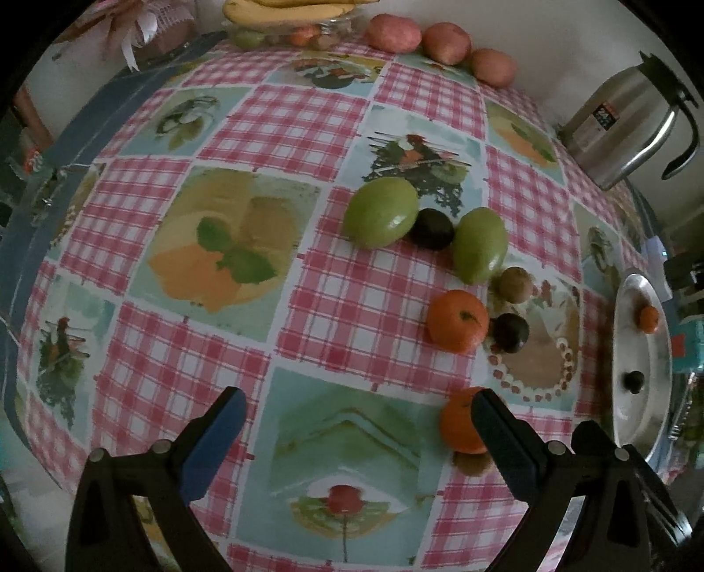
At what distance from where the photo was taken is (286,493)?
127 millimetres

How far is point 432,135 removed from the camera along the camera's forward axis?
0.211 meters

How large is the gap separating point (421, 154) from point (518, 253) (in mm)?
117

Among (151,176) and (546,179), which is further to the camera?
(546,179)

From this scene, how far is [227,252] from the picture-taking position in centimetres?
16.0

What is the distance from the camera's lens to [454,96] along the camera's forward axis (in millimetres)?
235

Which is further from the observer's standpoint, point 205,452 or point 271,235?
point 271,235

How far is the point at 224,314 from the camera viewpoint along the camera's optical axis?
0.150 m

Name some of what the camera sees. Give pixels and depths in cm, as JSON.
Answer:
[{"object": "brown kiwi-like fruit", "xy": [515, 284], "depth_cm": 16.3}, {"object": "orange", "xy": [457, 320], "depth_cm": 14.1}]

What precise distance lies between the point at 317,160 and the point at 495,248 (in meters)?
0.145

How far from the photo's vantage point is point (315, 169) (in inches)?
7.23

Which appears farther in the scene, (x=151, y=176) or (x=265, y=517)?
(x=151, y=176)

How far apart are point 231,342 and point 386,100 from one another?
265mm

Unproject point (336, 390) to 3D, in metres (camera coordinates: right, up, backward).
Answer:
(-0.012, -0.046, -0.150)

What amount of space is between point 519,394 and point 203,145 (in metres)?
0.327

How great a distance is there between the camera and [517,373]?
0.552 feet

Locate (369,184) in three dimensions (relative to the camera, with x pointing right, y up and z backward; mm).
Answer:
(8, 74, -148)

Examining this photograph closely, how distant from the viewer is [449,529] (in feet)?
0.430
